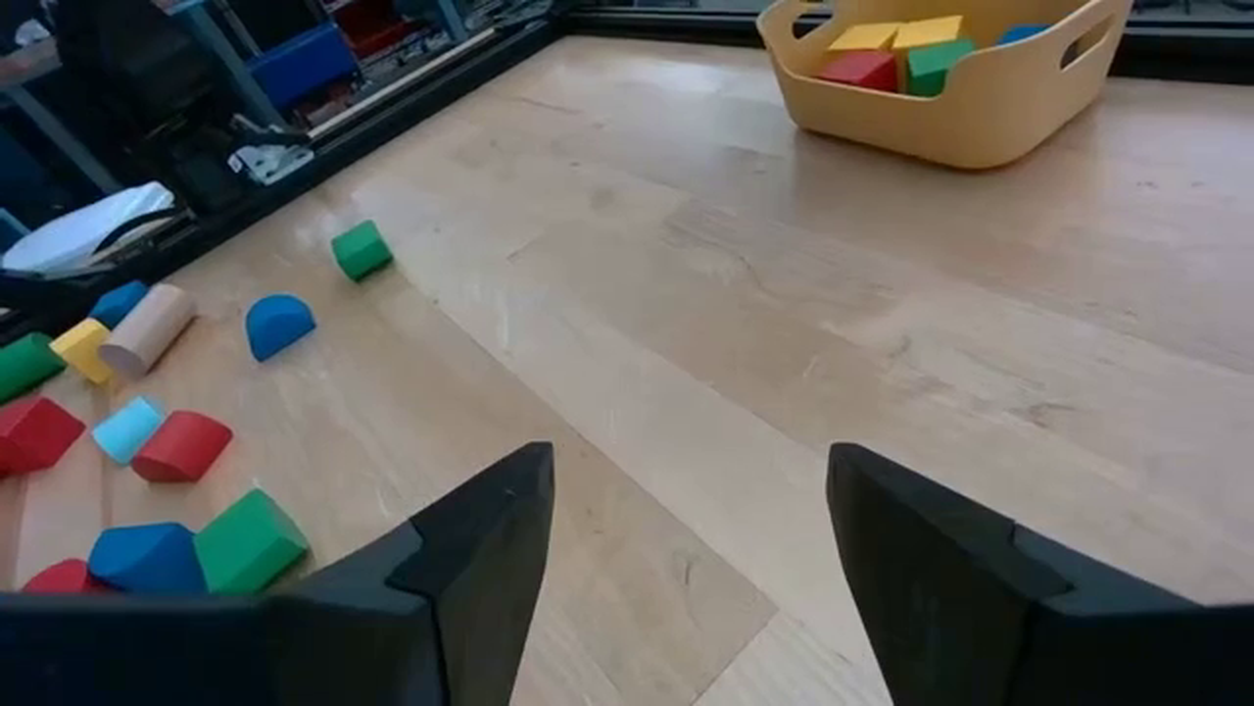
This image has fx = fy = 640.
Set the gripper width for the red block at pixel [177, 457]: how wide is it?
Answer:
It's about 1.2in across.
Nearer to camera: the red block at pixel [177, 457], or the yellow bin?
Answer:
The yellow bin is nearer.
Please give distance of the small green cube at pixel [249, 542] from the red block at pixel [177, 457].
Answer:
They're about 4.1in apart.
